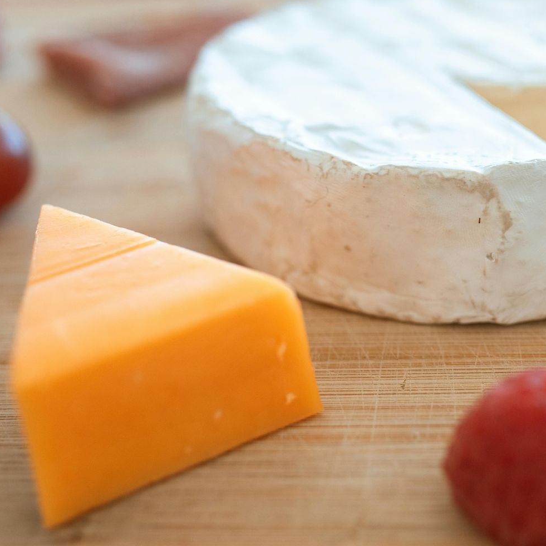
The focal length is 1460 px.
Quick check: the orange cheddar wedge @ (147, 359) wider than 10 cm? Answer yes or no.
no

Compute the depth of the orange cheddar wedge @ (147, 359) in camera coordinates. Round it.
approx. 23 cm

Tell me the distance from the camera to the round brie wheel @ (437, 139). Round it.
approx. 27 cm

